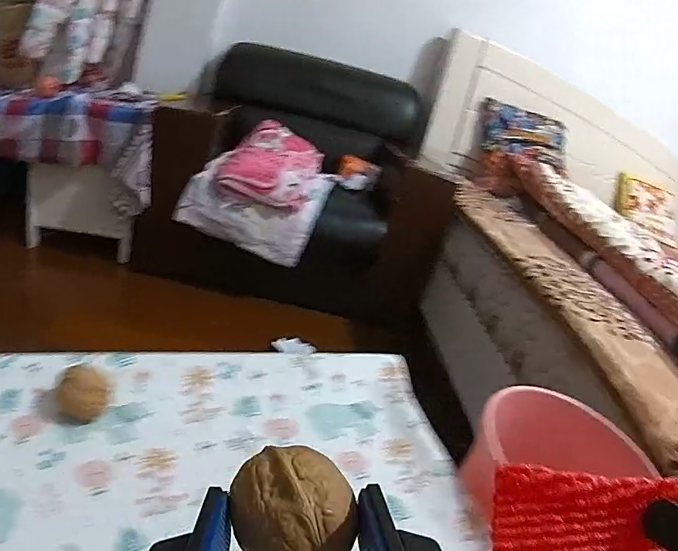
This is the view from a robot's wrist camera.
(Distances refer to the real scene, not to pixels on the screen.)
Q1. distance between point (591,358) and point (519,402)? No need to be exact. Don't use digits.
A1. forty centimetres

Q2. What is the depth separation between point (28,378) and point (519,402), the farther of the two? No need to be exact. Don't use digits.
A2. fourteen centimetres

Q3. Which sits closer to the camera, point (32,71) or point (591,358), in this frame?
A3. point (591,358)

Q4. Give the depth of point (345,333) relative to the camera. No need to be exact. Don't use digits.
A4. one hundred forty-five centimetres

